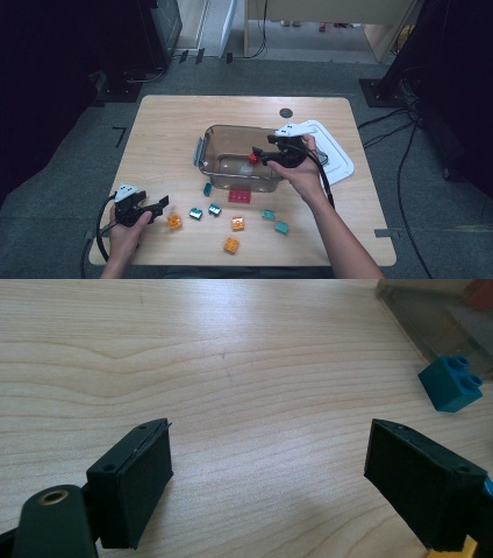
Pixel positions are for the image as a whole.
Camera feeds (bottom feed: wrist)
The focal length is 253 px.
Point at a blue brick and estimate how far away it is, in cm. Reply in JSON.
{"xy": [452, 384], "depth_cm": 15.4}
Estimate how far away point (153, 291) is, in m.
0.164
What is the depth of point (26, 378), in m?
0.113
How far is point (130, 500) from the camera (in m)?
0.064
